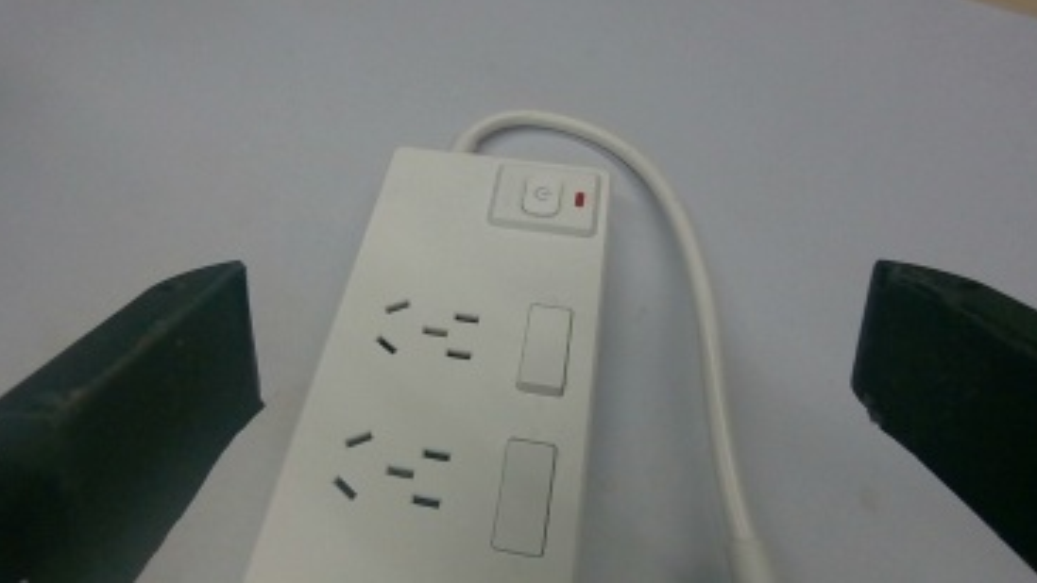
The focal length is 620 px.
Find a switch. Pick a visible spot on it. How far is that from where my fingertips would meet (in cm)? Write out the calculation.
Where the fingertips would meet: pixel (543, 278), depth ≈ 11.2 cm
Switch: pixel (528, 482), depth ≈ 16.9 cm
Forward = object depth − fingertip depth = 16.9 − 11.2 = 5.7 cm
Right of the fingertips ≈ 0.0 cm
Down from the fingertips ≈ 5.9 cm
Distance = √(forward² + right² + down²) = √(5.7² + 0.0² + 5.9²) = 8.2 cm
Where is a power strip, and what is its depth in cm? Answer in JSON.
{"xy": [432, 485], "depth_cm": 16.9}
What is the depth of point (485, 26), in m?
0.319
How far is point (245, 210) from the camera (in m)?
0.255
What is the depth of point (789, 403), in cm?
20.4
